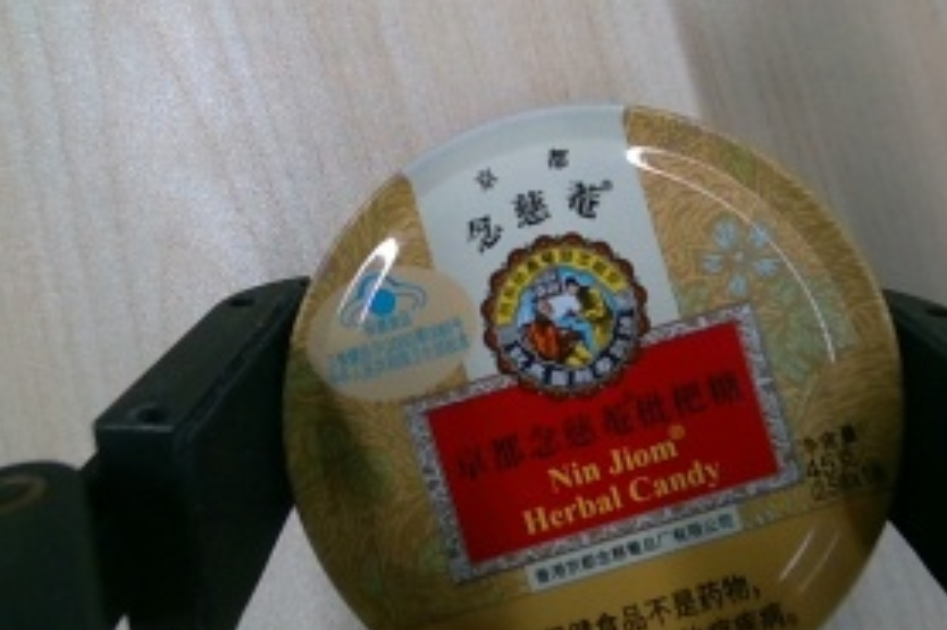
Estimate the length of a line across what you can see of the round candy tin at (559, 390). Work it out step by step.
Actual size ~ 6.0 cm
Endpoints: (287, 395), (896, 386)
Size in the image = sqrt((896 - 287)**2 + (395 - 386)**2) = 609 px
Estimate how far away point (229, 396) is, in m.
0.069
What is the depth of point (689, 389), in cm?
8.3
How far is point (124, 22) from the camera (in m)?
0.110
